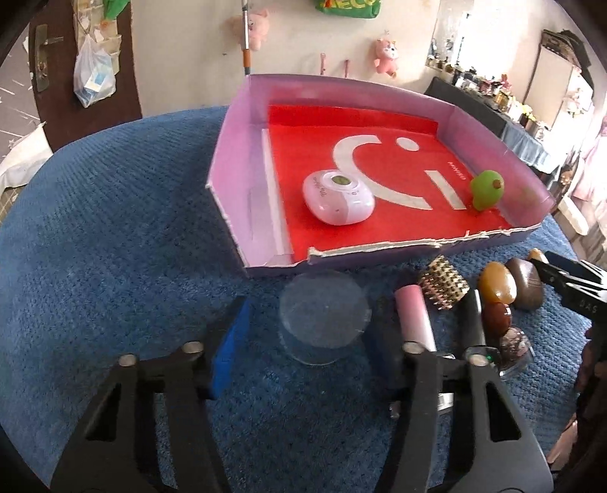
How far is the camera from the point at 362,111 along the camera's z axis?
0.843ft

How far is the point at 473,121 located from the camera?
0.234m

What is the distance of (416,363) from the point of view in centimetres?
6.4

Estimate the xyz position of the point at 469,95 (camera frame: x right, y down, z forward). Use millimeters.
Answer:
(938, -822, 860)

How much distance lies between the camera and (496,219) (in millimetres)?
195

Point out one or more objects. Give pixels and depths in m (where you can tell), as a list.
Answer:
- clear round container (323, 319)
- blue-covered table (114, 266): 0.124 m

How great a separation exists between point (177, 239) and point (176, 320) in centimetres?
5.8

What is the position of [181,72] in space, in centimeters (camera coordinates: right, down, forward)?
(-64.2, -91.3, 88.7)

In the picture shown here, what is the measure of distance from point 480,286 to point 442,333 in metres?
0.054

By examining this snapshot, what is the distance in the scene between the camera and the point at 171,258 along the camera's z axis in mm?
135

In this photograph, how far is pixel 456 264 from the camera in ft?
0.497

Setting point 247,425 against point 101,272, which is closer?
point 247,425

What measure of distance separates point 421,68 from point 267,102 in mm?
1474

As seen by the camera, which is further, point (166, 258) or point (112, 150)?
point (112, 150)

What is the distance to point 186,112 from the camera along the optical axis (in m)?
0.291

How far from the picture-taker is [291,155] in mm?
218

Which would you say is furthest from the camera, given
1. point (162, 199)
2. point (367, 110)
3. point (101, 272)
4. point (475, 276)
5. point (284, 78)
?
point (367, 110)

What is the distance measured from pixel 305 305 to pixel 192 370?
52 mm
